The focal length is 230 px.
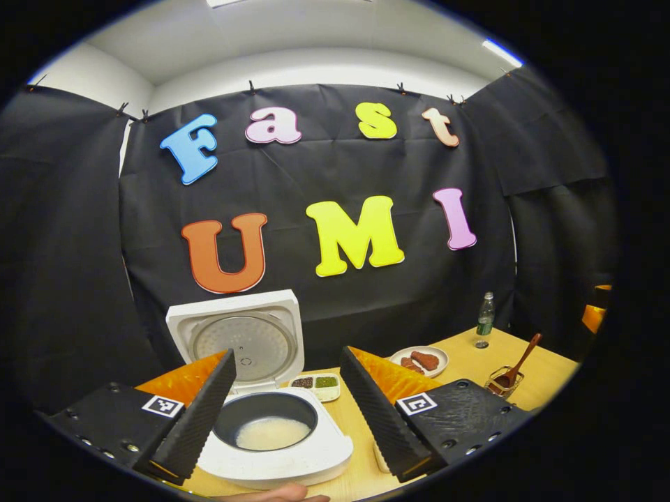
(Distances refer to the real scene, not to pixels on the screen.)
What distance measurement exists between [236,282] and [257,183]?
0.42 m

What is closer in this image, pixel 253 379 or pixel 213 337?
pixel 213 337

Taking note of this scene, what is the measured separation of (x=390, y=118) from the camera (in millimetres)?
890

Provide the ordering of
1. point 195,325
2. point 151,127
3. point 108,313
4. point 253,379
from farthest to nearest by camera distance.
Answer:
point 151,127 > point 108,313 > point 253,379 > point 195,325

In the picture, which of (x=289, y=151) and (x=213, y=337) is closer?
(x=213, y=337)

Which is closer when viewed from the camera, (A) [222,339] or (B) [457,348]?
(A) [222,339]

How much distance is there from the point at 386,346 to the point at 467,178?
3.175 ft

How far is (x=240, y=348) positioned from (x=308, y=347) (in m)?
0.49

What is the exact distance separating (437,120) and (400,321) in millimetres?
1162

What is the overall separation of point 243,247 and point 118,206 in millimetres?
635

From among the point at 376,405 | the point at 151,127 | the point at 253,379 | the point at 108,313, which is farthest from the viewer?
the point at 151,127

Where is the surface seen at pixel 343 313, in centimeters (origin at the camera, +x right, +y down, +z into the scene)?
(3.5, 26.0, 79.4)

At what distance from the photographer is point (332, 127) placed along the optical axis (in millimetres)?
833

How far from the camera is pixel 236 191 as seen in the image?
29.42 inches

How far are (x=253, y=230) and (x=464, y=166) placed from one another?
1.06 m

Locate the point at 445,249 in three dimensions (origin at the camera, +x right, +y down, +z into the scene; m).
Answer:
(0.484, -0.006, 0.885)

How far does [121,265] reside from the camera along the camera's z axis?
0.55 meters

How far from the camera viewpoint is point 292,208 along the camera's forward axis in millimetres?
794

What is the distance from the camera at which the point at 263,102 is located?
770 mm

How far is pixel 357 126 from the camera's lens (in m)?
0.85

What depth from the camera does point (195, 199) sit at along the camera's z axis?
706mm

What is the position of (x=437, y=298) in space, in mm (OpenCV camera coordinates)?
(449, 223, 873)

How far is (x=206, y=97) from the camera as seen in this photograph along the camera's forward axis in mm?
706
